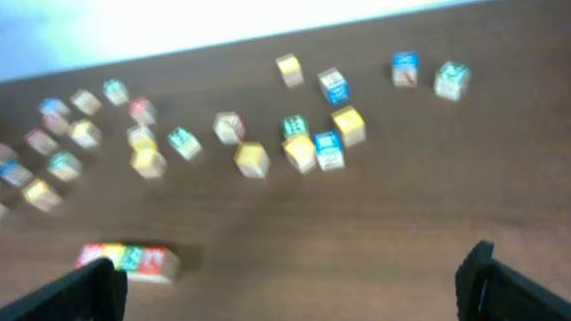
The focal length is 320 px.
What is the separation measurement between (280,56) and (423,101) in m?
0.275

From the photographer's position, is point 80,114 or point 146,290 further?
point 80,114

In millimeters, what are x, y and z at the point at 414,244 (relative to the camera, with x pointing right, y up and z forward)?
(134, -88, 340)

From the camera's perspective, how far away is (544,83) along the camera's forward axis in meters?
0.430

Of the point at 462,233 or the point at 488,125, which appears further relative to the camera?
the point at 488,125

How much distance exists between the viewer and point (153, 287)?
0.377 metres

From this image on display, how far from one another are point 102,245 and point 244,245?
0.595 feet

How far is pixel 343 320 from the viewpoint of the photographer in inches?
12.31

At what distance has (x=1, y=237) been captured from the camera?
1.590 feet

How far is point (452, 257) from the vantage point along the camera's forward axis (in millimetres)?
325

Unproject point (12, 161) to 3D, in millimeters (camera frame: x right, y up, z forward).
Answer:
(-488, -3, 556)

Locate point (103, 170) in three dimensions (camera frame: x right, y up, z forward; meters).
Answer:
(-0.302, -0.017, 0.524)

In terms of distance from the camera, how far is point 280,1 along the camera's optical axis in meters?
0.612

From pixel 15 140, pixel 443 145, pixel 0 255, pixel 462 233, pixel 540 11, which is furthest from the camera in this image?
pixel 15 140

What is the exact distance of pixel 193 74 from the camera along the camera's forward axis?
2.093ft

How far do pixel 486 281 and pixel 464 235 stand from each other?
288mm

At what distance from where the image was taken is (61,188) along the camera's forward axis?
0.522 meters

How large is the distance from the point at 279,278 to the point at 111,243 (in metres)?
0.244

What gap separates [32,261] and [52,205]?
0.094 metres

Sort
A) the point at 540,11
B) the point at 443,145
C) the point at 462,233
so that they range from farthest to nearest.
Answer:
the point at 540,11 > the point at 443,145 > the point at 462,233

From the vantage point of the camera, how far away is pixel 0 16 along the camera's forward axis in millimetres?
687

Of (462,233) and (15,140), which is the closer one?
(462,233)

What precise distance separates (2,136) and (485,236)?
2.918 ft
